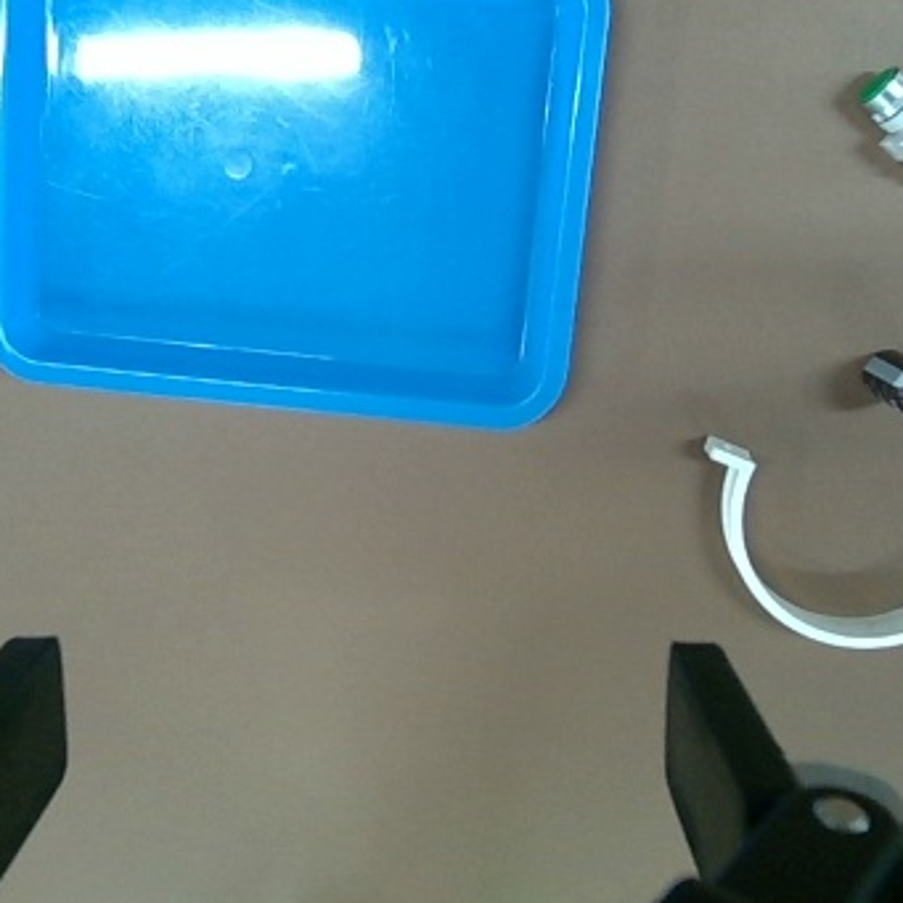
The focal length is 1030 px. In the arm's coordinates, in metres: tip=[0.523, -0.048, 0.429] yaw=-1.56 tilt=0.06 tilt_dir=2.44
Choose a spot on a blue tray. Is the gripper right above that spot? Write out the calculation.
Blue tray: pixel (289, 144)
Where the gripper would land: (442, 320)
Error right in the image: about -0.084 m
Error up in the image: about 0.102 m
Image right, in the arm's axes = (cos(yaw), sin(yaw)) = (cos(-1.56), sin(-1.56)) = (0.011, -1.000)
Image up, in the arm's axes = (-sin(yaw), cos(yaw)) = (1.000, 0.011)
Move = error right * image right + error up * image up = -0.084 * (0.011, -1.000) + 0.102 * (1.000, 0.011) = (0.101, 0.085) m
Goal = tip + move = (0.523, -0.048) + (0.101, 0.085) = (0.624, 0.037) m
Distance to move = sqrt(0.101^2 + 0.085^2) = 0.132 m
Lined up (within 0.02 m)? 0.132 >= 0.02, so no
